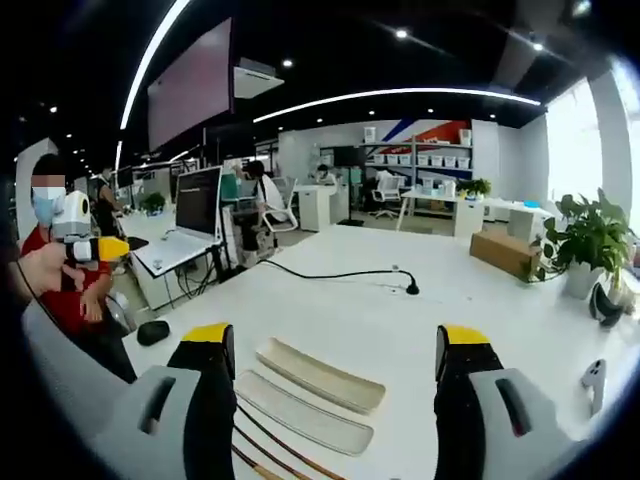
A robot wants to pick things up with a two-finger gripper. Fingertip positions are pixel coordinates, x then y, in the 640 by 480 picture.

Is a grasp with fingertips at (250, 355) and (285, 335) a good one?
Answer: No

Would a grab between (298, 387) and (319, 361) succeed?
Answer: Yes

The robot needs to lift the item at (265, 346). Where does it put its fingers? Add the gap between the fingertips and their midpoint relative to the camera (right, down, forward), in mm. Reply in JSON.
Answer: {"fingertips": [[293, 388], [321, 359]], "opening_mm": 82, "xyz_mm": [-37, 237, 302]}

